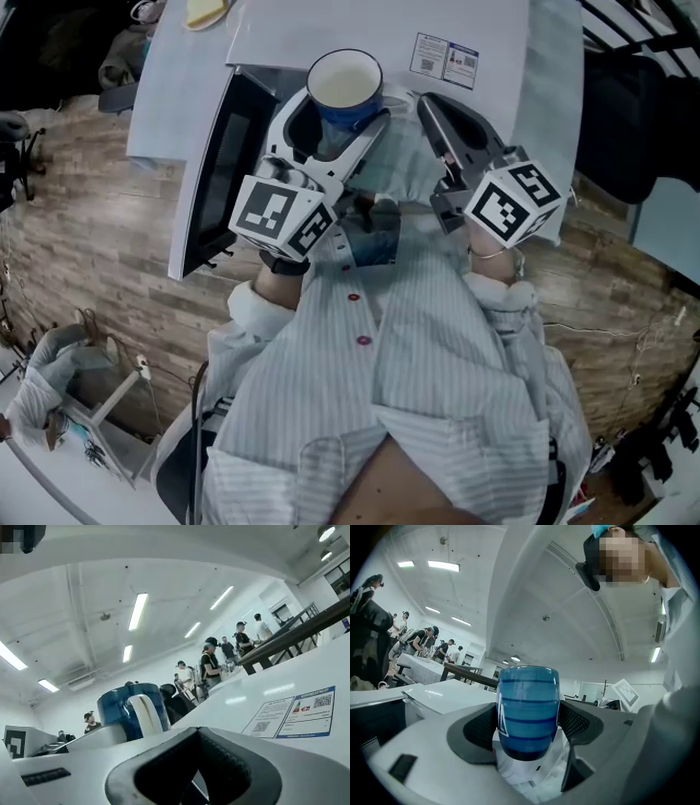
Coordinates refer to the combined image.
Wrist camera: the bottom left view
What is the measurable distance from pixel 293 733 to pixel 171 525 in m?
1.661

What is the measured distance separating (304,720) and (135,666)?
5382 mm

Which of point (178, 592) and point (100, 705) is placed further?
point (178, 592)

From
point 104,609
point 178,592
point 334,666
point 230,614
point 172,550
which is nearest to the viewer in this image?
point 334,666

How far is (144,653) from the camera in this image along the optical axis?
5195 mm

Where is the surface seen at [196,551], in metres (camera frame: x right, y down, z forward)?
(0.179, -1.168, 1.215)

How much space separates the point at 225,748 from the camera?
0.074 meters

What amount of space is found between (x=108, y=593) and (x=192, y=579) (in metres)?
2.112

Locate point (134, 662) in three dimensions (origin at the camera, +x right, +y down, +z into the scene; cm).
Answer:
(-147.5, -6.0, 525.7)

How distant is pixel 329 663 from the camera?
0.368 feet

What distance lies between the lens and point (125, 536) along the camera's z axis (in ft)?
2.635

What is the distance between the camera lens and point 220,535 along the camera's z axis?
1.429 metres

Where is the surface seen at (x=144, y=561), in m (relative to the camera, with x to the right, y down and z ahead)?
(-0.688, -2.016, 2.477)

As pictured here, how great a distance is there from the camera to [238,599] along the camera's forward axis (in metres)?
4.342

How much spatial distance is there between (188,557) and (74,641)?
10.967 feet

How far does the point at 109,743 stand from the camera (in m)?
0.115

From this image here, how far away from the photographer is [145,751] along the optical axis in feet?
0.250

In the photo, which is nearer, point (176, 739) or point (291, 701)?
point (176, 739)

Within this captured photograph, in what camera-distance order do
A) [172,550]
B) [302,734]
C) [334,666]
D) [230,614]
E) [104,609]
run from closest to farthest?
[302,734], [334,666], [172,550], [104,609], [230,614]

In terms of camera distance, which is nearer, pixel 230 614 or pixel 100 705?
pixel 100 705

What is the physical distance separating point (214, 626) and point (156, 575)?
2923mm

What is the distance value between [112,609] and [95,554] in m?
2.523

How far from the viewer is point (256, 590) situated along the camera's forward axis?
3831 mm
